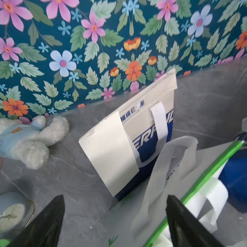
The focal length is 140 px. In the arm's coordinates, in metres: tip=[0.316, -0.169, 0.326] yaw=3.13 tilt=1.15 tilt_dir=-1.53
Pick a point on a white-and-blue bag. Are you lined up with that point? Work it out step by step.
White-and-blue bag: pixel (157, 106)
Where the gripper would land if lowered vertically: (134, 231)
Offset right in the image ~ 0.064 m
Offset up in the image ~ 0.158 m
Image right, in the arm's axes = (cos(yaw), sin(yaw)) = (cos(3.13), sin(3.13)) = (-1.000, 0.012)
Image up, in the arm's axes = (-sin(yaw), cos(yaw)) = (-0.012, -1.000)
Move = offset right * image right + offset up * image up = 0.064 * (-1.000, 0.012) + 0.158 * (-0.012, -1.000) = (-0.066, -0.157) m
Target = tip + move = (0.316, -0.169) + (-0.066, -0.157) = (0.250, -0.326) m
Length of the move = sqrt((-0.066)**2 + (-0.157)**2) = 0.170 m
Lined up (within 0.02 m)? 0.170 >= 0.02, so no
